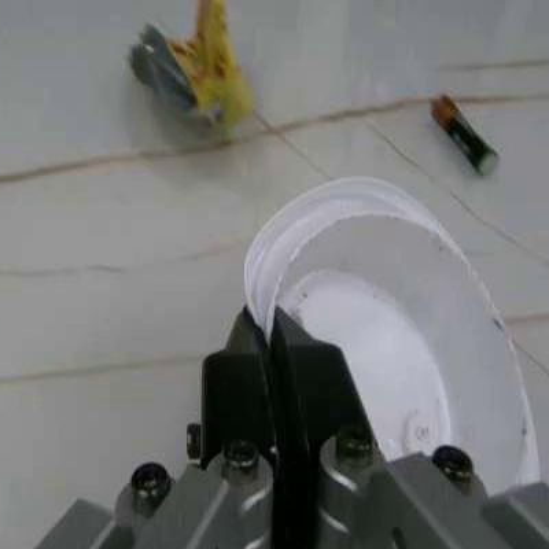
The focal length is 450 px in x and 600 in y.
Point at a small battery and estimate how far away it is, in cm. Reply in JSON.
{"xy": [464, 133], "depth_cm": 22.2}
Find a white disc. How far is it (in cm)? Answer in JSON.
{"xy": [398, 342], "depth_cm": 15.9}
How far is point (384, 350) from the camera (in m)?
0.157
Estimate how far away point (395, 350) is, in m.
0.158
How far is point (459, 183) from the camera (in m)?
0.214
